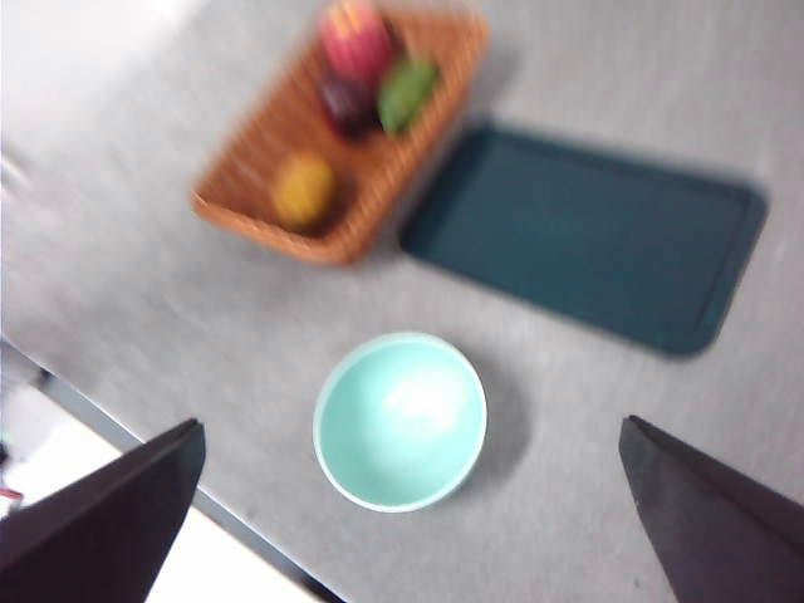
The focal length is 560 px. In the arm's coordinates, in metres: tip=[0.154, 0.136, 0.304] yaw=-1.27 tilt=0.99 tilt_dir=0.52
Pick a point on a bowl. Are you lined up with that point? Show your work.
Bowl: at (398, 421)
Spot straight below the gripper: (556, 591)
Gap right in the picture ≈ -0.099 m
Gap up in the picture ≈ 0.114 m
Picture right, in the arm's axes = (cos(yaw), sin(yaw)) = (cos(-1.27), sin(-1.27)) = (0.296, -0.955)
Picture up, in the arm's axes = (-sin(yaw), cos(yaw)) = (0.955, 0.296)
Move = gap right * picture right + gap up * picture up = -0.099 * (0.296, -0.955) + 0.114 * (0.955, 0.296) = (0.080, 0.128) m
New position = tip + move = (0.154, 0.136) + (0.080, 0.128) = (0.234, 0.264) m
Length of the move = sqrt(0.080^2 + 0.128^2) = 0.151 m
Lined up (within 0.02 m)? 0.151 >= 0.02, so no
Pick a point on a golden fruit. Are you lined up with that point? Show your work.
Golden fruit: at (305, 189)
Spot straight below the gripper: (556, 591)
Gap right in the picture ≈ -0.170 m
Gap up in the picture ≈ 0.317 m
Picture right, in the arm's axes = (cos(yaw), sin(yaw)) = (cos(-1.27), sin(-1.27)) = (0.296, -0.955)
Picture up, in the arm's axes = (-sin(yaw), cos(yaw)) = (0.955, 0.296)
Move = gap right * picture right + gap up * picture up = -0.170 * (0.296, -0.955) + 0.317 * (0.955, 0.296) = (0.252, 0.256) m
New position = tip + move = (0.154, 0.136) + (0.252, 0.256) = (0.406, 0.392) m
Length of the move = sqrt(0.252^2 + 0.256^2) = 0.359 m
Lined up (within 0.02 m)? 0.359 >= 0.02, so no
